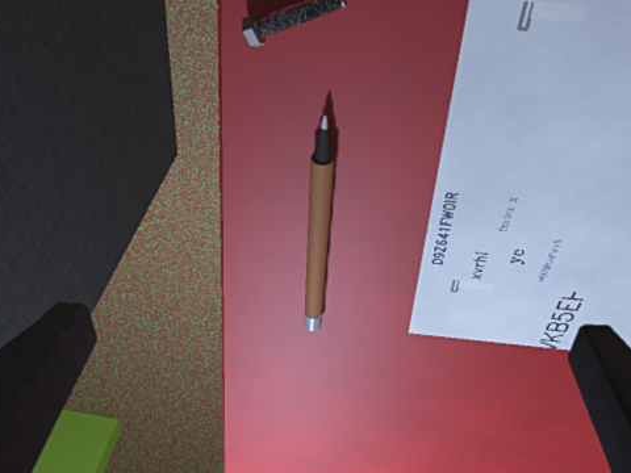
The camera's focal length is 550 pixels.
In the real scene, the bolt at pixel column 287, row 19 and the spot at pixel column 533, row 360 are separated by 9.4 inches, point to point.
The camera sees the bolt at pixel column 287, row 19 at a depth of 7.2 inches.
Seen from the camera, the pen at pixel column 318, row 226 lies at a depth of 9.7 inches.
